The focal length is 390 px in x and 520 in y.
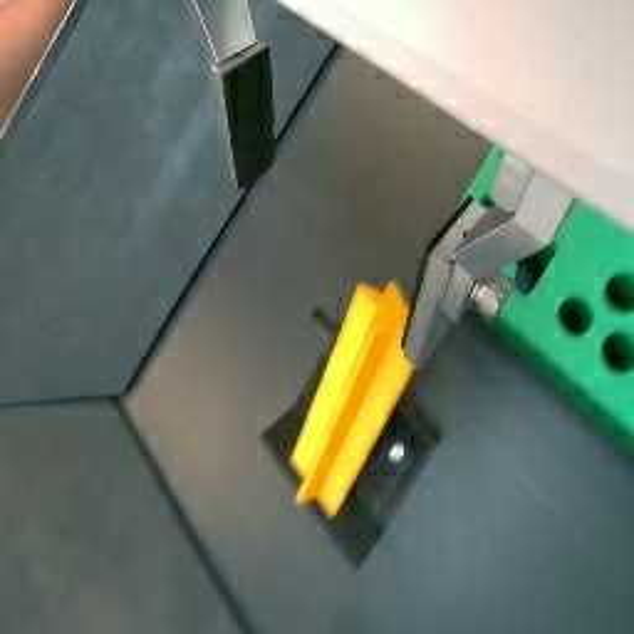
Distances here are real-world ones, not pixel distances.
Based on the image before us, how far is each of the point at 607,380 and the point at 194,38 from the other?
43.2 centimetres

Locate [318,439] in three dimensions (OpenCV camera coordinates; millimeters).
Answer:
(7, 75, 314)

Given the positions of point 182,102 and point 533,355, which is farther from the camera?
point 182,102

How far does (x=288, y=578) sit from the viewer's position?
365 mm

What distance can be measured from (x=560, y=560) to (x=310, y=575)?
0.679 feet

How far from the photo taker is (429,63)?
0.085 m

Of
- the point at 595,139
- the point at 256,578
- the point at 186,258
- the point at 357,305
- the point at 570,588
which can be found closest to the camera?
the point at 595,139

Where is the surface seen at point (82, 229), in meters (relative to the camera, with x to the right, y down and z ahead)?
(-0.244, -0.071, 0.413)

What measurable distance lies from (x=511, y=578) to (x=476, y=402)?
10.6 cm

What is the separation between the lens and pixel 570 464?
0.302m

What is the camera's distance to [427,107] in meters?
0.390

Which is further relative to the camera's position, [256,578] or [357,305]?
[256,578]

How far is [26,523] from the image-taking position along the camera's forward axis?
37.6 cm

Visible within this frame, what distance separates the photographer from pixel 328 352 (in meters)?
0.379

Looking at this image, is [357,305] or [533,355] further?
[533,355]

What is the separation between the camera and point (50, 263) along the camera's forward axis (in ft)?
1.357

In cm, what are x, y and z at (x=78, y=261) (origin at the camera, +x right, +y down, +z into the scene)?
(-25.3, -4.6, 41.9)

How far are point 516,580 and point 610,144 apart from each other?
12.40 inches

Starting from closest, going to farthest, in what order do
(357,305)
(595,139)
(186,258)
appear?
(595,139) → (357,305) → (186,258)

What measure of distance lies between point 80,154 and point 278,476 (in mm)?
322

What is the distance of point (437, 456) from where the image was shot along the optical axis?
0.337 m

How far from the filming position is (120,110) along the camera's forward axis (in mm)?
398

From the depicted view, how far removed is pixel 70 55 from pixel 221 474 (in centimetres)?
35.1
